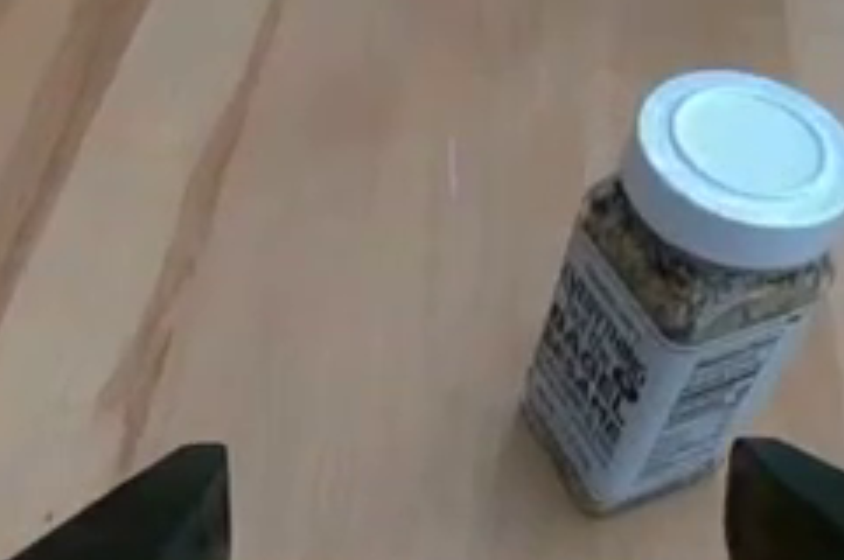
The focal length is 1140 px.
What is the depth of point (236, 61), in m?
0.390
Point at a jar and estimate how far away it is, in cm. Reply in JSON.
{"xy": [698, 271], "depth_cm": 22.4}
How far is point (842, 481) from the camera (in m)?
0.095
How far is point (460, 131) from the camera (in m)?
0.375
